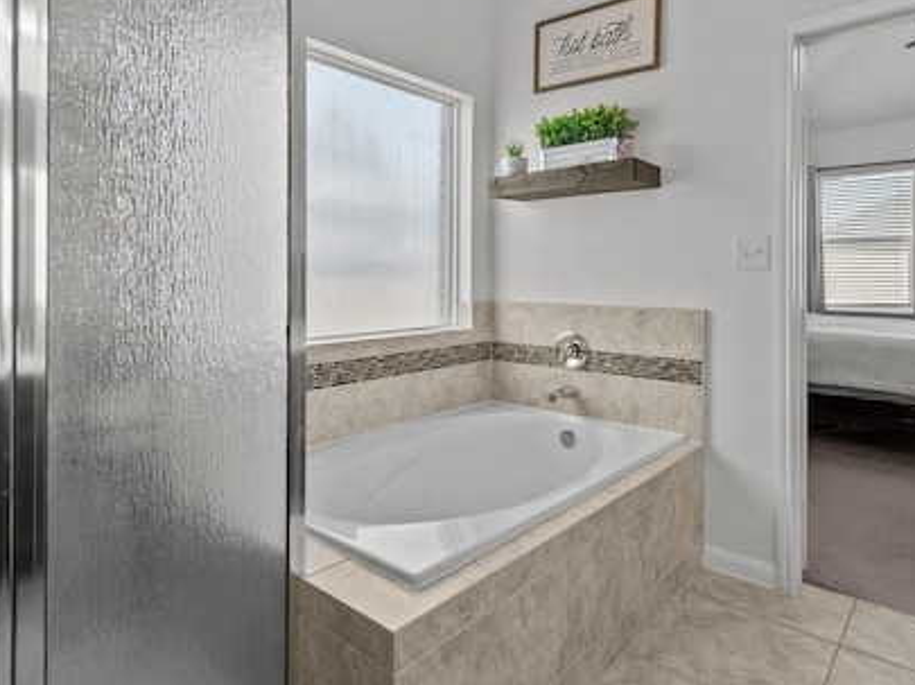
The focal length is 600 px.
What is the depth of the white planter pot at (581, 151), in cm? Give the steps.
Endpoints: (540, 160), (620, 147)
Real span ≈ 33.0 cm
Apparent span = √((620 - 540)² + (160 - 147)²) = 81 px
Distance = focal length × real span / apparent span = 600 × 33.0 / 81 = 244.4 cm
